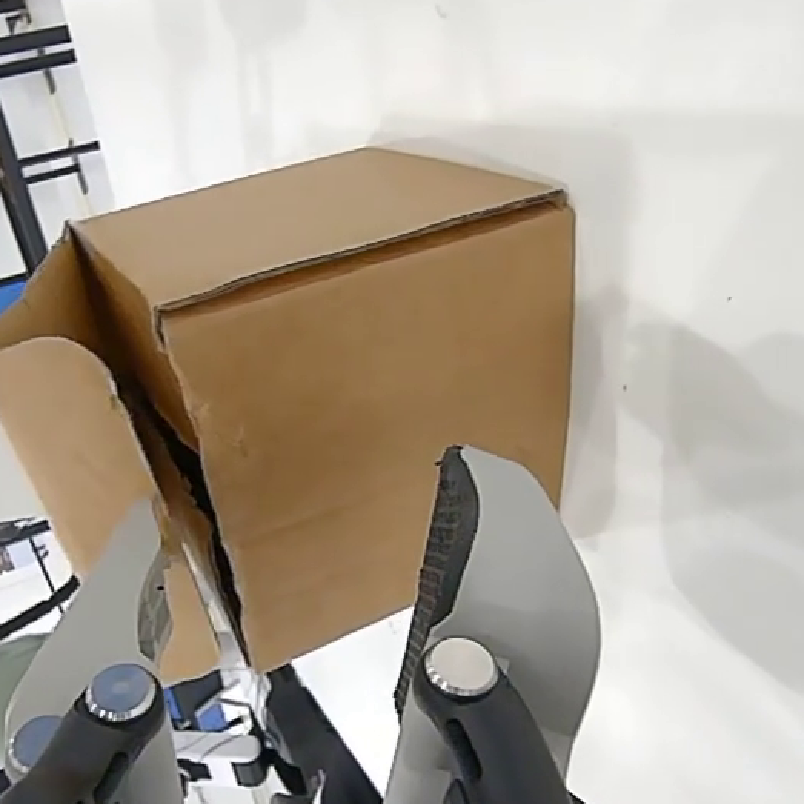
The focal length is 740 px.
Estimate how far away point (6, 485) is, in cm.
18.3
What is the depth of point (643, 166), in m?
0.115
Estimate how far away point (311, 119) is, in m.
0.216
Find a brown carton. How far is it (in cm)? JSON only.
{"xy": [269, 351], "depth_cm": 12.5}
